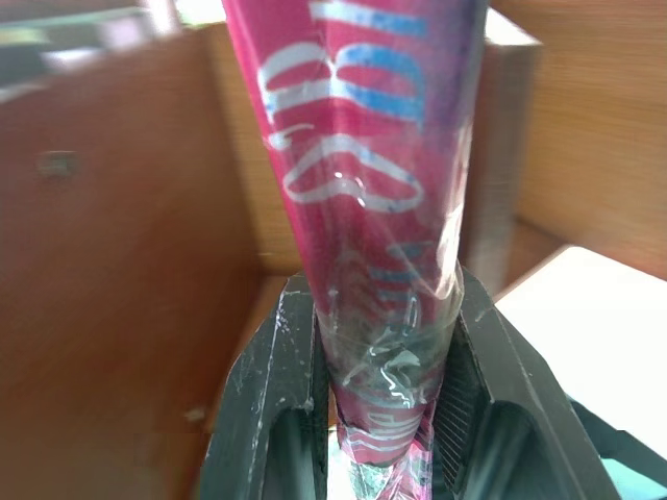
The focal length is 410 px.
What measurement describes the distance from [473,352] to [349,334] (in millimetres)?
20

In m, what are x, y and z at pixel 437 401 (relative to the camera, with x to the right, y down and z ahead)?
(0.019, 0.027, 0.073)

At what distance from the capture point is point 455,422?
0.067 meters

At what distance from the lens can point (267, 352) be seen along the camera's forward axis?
6.5cm

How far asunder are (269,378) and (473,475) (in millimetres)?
37

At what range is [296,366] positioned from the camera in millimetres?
62

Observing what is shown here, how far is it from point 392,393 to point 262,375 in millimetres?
21

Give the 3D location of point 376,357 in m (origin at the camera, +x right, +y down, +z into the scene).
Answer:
(0.006, 0.016, 0.062)

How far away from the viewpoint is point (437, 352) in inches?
2.51

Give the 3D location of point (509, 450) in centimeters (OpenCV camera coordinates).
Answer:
(2.6, 3.0, 6.1)

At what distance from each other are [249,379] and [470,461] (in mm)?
38

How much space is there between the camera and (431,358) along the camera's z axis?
0.064 metres

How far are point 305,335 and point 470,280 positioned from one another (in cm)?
3.3

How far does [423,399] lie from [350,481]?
0.132 feet

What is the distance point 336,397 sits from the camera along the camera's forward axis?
7.3 cm

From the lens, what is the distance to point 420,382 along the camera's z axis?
0.213 feet

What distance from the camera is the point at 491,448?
62 mm

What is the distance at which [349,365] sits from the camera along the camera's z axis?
6.4cm
